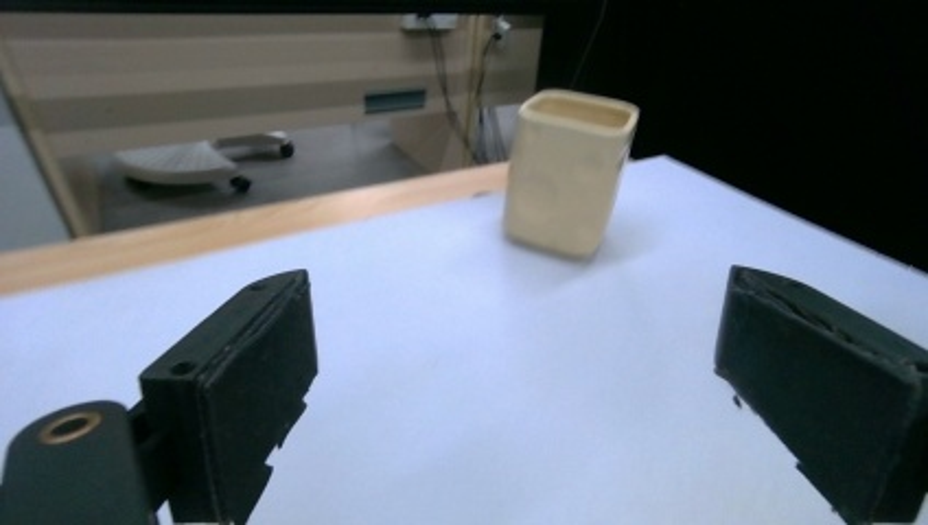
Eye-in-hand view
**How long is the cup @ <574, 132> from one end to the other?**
13.2 cm.

